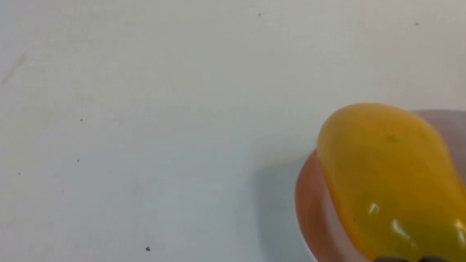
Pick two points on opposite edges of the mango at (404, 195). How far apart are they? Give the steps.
True size ≈ 5.6 cm
Edges: (344, 226), (455, 171)
Size in pixels = sqrt((455 - 344)^2 + (226 - 171)^2) = 124 px
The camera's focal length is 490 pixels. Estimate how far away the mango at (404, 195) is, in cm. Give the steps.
Depth = focal length * true size / size in pixels = 490 * 5.6 / 124 = 22.1 cm
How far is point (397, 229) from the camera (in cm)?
21.3
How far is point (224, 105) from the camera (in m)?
0.390
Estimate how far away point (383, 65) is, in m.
0.423
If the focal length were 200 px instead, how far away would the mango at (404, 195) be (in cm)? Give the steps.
Depth = focal length * true size / size in pixels = 200 * 5.6 / 124 = 9.0 cm
